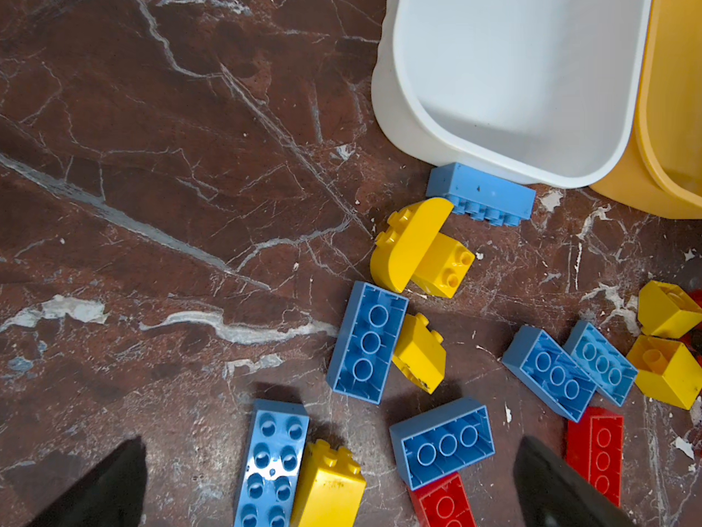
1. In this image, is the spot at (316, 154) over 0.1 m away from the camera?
yes
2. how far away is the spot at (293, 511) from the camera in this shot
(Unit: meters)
0.224
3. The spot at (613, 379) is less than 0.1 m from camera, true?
no
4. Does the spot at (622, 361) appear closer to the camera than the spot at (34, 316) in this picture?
no
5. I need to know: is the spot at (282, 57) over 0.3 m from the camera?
no
